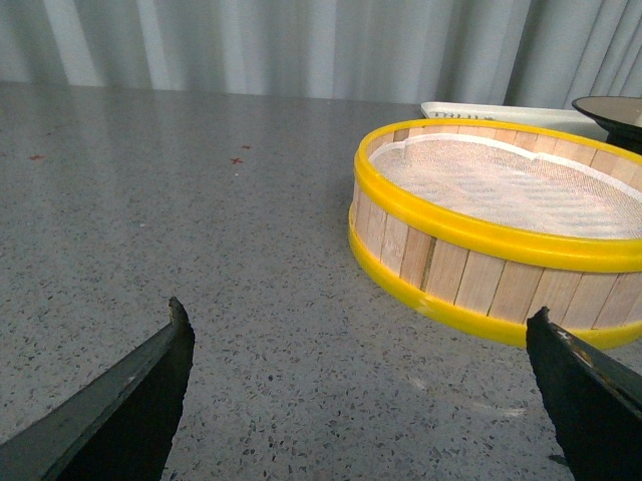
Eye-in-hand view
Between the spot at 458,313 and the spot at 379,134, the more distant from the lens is the spot at 379,134.
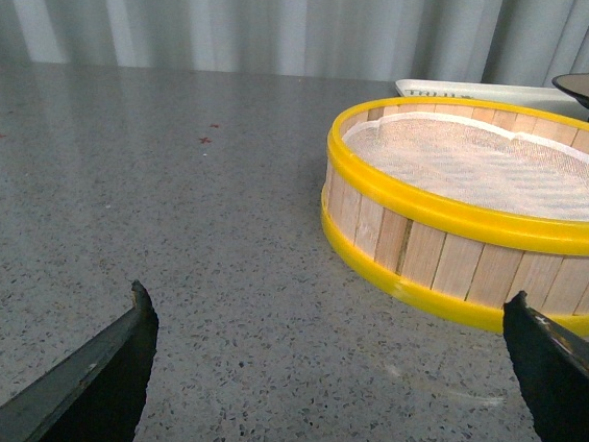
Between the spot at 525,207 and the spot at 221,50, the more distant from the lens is the spot at 221,50.
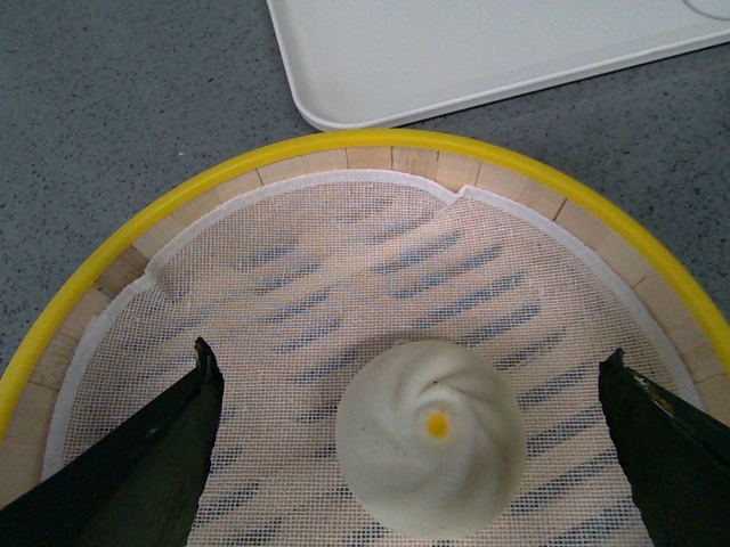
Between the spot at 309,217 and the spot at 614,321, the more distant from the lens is the spot at 309,217.
